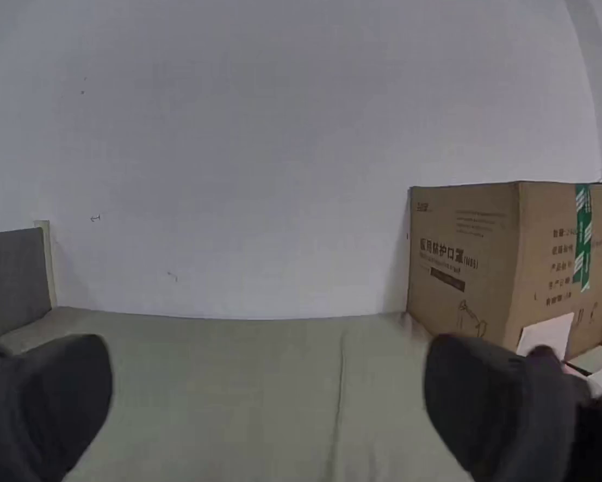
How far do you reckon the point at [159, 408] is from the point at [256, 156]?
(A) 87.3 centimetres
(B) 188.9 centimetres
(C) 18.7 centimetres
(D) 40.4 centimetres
A
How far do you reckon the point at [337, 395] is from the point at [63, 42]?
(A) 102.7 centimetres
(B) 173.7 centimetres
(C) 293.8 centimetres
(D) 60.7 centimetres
B
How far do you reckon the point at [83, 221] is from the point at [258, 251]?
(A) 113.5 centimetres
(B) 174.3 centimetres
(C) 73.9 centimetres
C
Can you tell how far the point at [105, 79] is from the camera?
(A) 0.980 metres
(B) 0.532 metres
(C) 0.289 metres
A
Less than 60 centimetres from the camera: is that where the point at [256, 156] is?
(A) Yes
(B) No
B
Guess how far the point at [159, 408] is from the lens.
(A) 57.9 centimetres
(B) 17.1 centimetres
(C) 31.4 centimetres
A
